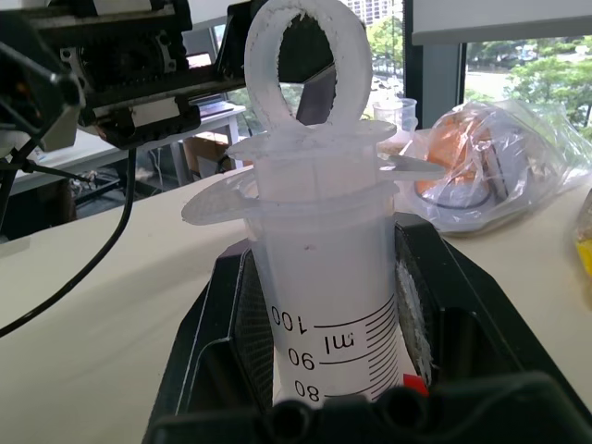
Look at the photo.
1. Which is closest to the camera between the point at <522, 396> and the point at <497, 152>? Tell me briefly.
The nearer one is the point at <522, 396>.
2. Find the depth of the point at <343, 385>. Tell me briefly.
The camera is 8.4 cm from the point at <343, 385>.
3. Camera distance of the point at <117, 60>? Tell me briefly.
I'd estimate 12.6 cm.
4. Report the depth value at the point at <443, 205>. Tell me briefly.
Estimated at 37.4 cm.
